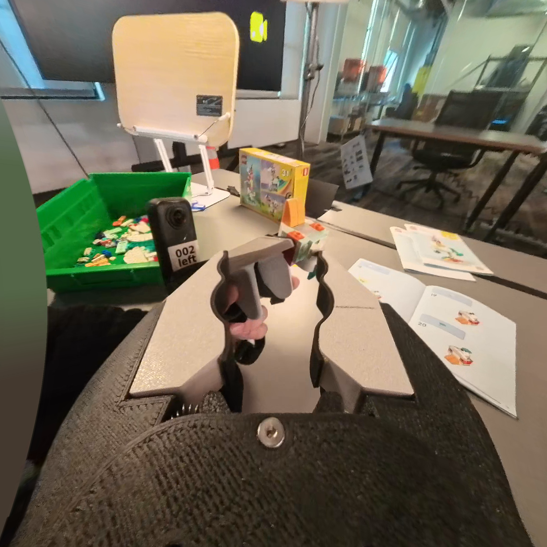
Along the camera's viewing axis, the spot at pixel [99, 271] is 32.8 cm out.
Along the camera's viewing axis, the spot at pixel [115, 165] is 253.9 cm out.
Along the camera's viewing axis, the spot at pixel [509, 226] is 218.2 cm out.
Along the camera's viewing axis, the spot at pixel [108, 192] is 52.2 cm out.
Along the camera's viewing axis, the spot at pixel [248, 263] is 16.2 cm out.
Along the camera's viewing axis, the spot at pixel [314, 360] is 7.5 cm out.
